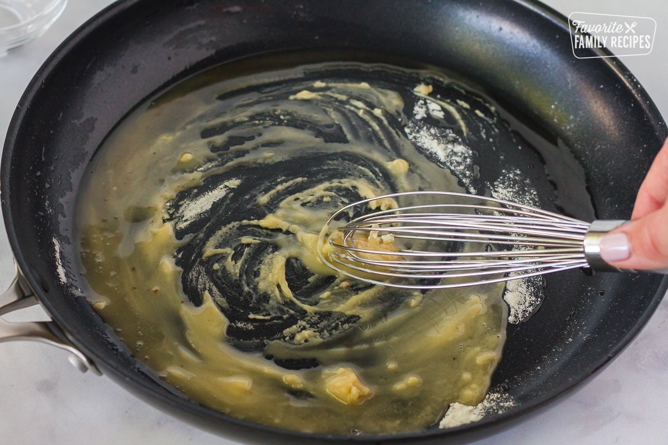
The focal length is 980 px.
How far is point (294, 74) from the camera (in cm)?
59.5
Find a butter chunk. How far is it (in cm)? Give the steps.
Location: (347, 387)
Opposite edges: (328, 377), (368, 397)
Size in the image = sqrt((368 - 328)**2 + (397 - 377)**2) = 45 px
True size ~ 2.1 cm
Depth = focal length * true size / size in the image = 980 * 2.1 / 45 = 45.7 cm
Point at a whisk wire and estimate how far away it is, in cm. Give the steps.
Location: (453, 241)
Opposite edges: (321, 235), (584, 237)
Size in the image = sqrt((584 - 321)**2 + (237 - 235)**2) = 263 px
True size ~ 13.2 cm
Depth = focal length * true size / size in the image = 980 * 13.2 / 263 = 49.2 cm
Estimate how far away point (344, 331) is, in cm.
48.1
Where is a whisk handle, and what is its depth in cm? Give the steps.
Location: (595, 243)
Opposite edges: (595, 270), (602, 219)
Size in the image = sqrt((602 - 595)**2 + (270 - 219)**2) = 51 px
True size ~ 2.1 cm
Depth = focal length * true size / size in the image = 980 * 2.1 / 51 = 40.4 cm
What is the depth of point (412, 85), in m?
0.596
